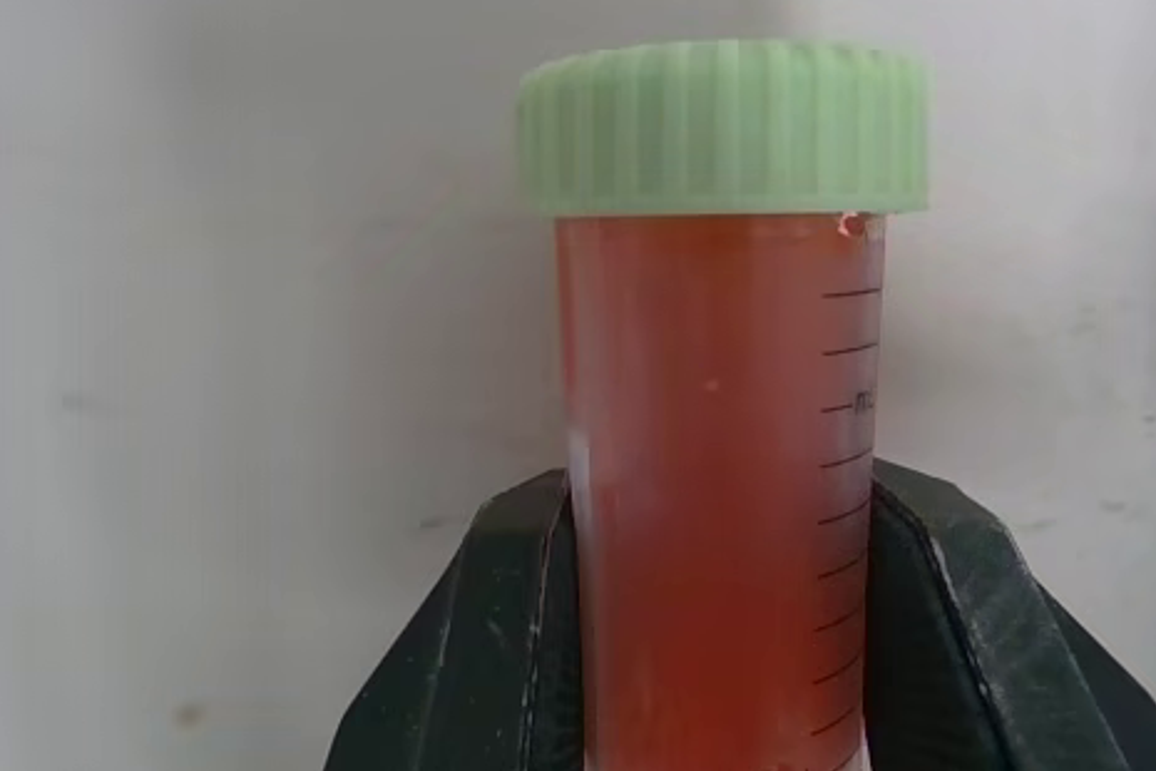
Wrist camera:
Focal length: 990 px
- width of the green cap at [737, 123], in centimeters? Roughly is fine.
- 1 centimeter
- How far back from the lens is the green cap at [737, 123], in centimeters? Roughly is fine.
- 7 centimeters
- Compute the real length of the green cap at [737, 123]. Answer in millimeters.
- 31 millimeters
